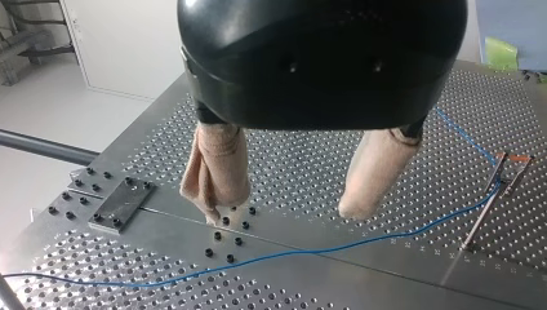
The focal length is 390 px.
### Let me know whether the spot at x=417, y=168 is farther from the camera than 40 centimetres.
yes

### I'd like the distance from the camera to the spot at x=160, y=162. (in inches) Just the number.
26.0

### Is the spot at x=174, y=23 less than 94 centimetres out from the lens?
no

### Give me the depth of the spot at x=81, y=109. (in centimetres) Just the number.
189.1

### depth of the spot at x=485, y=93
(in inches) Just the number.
35.2

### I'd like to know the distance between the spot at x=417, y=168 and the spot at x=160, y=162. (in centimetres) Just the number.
44.1

